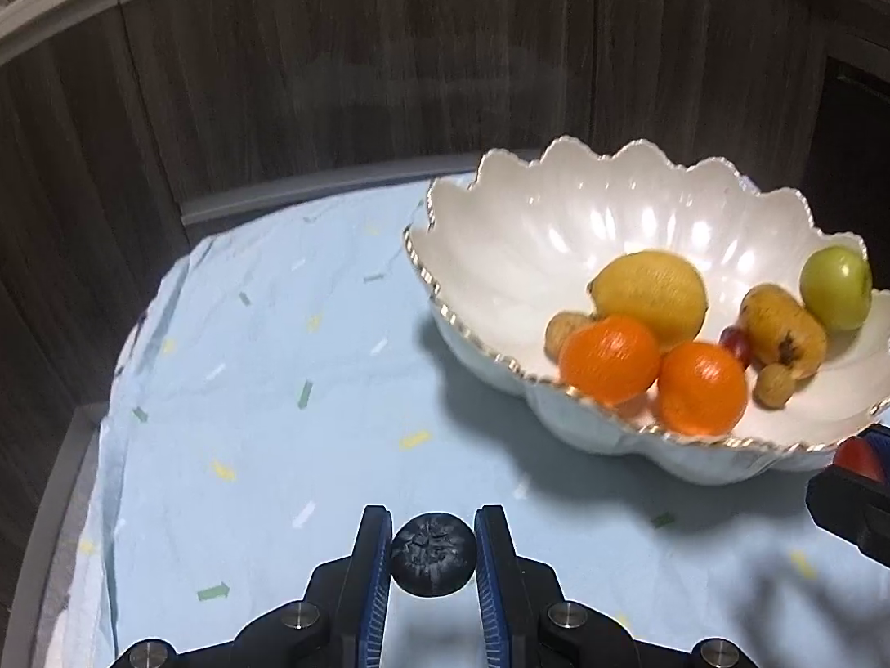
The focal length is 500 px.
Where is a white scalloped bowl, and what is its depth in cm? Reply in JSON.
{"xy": [512, 248], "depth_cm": 30.7}
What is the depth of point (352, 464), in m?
0.222
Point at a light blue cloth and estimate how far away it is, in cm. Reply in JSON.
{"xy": [290, 388], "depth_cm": 25.6}
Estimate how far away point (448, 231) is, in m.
0.268
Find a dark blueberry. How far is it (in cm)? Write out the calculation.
Pixel: (431, 562)
Edge pixels: (432, 513), (432, 596)
Size in the image = 596 - 513 = 83 px
Real size: about 2.0 cm
Distance = focal length * real size / size in the image = 500 * 2.0 / 83 = 12.0 cm
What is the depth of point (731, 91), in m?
0.547
